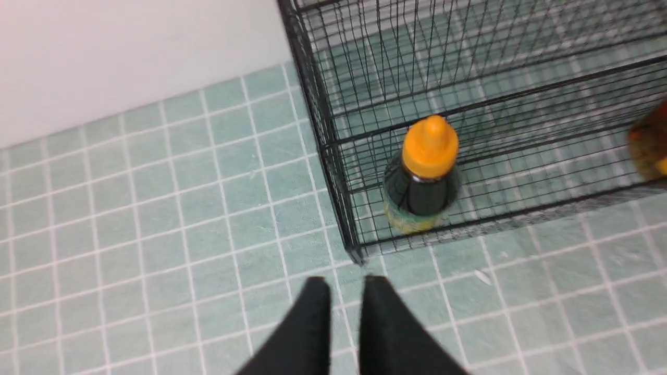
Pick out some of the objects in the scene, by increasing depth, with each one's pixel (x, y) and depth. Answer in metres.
1. bottle with orange cap: [422, 180]; 0.292 m
2. black wire rack: [542, 98]; 0.497 m

